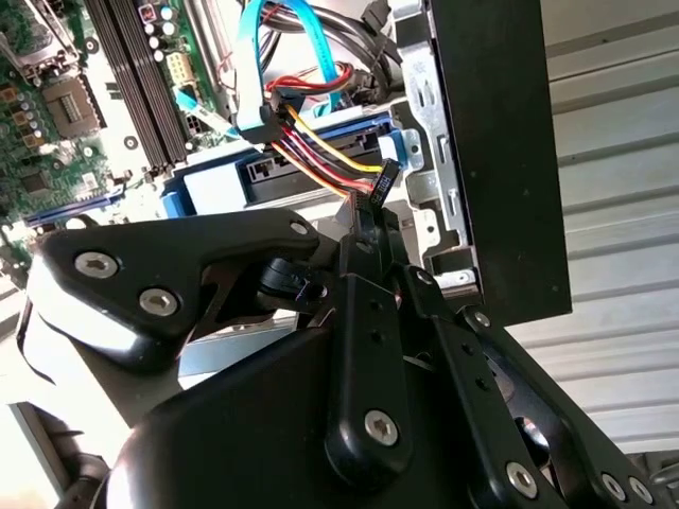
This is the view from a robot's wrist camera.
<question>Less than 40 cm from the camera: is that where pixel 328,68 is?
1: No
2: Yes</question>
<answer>2</answer>
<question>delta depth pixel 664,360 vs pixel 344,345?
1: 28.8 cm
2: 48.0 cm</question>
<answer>1</answer>
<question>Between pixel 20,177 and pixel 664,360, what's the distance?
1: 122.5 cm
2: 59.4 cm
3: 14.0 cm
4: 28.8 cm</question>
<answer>2</answer>
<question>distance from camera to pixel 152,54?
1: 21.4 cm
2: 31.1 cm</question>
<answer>2</answer>
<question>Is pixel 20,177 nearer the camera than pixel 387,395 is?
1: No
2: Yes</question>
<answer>1</answer>
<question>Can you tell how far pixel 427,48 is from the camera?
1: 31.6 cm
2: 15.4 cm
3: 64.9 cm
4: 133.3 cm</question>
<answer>2</answer>
